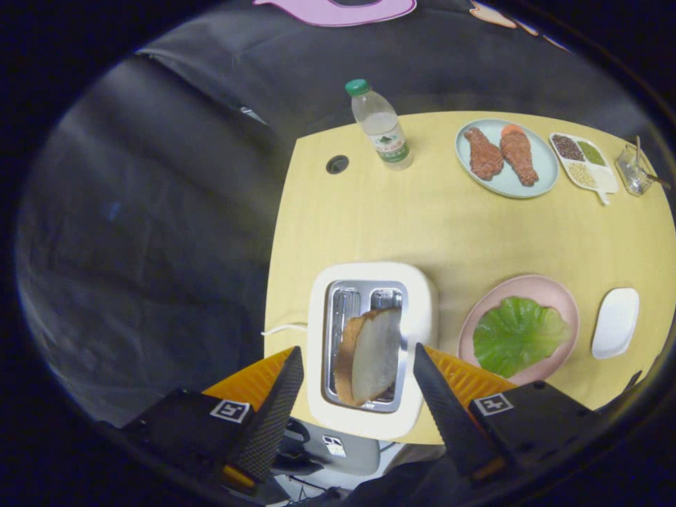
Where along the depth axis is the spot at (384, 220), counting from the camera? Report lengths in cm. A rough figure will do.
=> 40 cm
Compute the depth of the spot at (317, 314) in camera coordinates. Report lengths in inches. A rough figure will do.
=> 9 in
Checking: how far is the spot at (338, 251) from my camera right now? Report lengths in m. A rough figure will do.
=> 0.43 m
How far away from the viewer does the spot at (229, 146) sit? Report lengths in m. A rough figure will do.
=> 0.54 m
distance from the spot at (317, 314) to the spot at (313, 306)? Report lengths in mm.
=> 11 mm
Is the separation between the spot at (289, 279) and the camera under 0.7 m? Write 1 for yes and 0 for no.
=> 1
